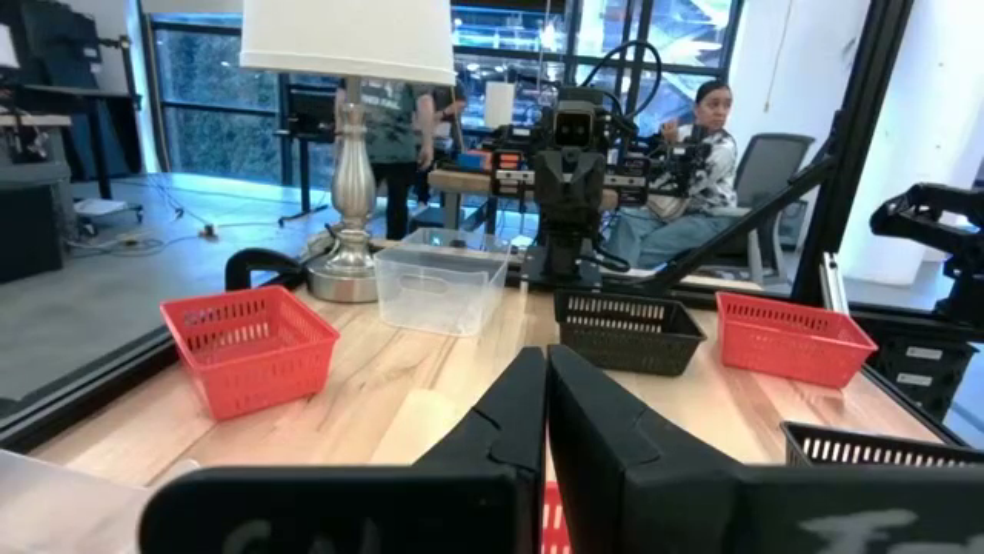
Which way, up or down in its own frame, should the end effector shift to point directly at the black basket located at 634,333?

You'd move down.

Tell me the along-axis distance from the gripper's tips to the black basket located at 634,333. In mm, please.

Roughly 371 millimetres ahead of the tips.

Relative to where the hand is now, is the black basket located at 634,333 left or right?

For the black basket located at 634,333, it's right.

